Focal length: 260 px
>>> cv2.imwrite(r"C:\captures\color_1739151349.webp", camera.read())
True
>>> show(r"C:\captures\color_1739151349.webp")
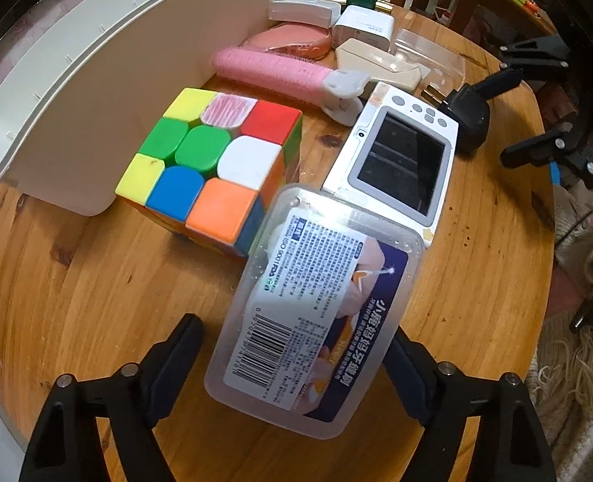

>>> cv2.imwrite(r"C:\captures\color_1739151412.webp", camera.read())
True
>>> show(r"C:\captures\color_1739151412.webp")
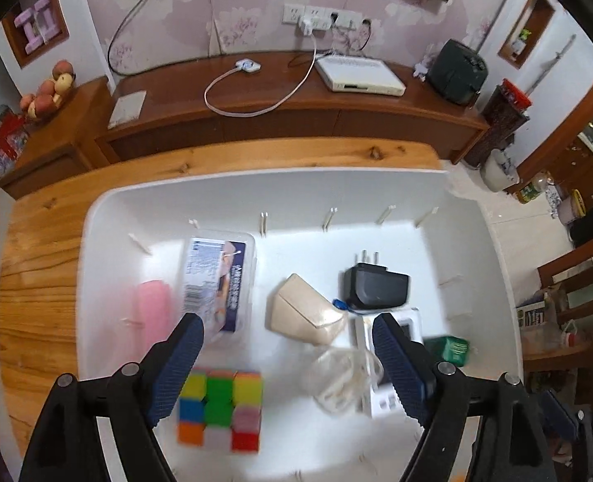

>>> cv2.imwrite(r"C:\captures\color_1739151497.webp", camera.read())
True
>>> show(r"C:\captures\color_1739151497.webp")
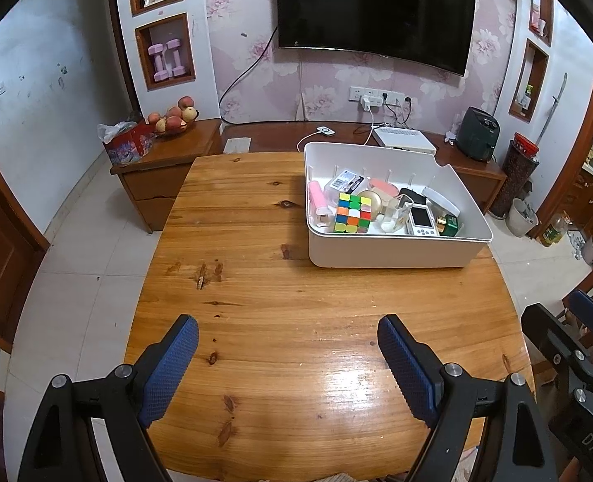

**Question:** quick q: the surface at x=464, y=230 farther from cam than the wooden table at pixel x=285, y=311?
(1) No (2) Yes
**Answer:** 2

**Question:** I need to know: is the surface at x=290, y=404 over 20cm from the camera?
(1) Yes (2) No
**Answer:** 1

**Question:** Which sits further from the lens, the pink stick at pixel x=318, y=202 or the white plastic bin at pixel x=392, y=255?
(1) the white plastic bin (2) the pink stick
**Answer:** 2

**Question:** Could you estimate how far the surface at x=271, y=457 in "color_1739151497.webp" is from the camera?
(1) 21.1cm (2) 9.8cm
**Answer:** 1

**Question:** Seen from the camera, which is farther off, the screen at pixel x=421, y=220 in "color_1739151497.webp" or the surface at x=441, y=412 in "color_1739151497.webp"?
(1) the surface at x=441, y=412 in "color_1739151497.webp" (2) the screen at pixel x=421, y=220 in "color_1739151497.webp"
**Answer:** 2

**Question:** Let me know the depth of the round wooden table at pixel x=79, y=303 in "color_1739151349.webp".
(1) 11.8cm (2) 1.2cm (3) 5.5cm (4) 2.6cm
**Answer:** 1

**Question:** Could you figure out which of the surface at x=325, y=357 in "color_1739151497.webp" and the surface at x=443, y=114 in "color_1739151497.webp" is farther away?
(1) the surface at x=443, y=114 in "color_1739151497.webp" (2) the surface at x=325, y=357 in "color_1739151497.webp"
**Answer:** 1

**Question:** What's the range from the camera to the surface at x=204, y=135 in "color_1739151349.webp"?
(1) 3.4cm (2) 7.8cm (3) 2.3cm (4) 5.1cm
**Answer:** 2

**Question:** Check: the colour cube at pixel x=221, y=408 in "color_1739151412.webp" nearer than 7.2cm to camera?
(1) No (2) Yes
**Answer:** 1

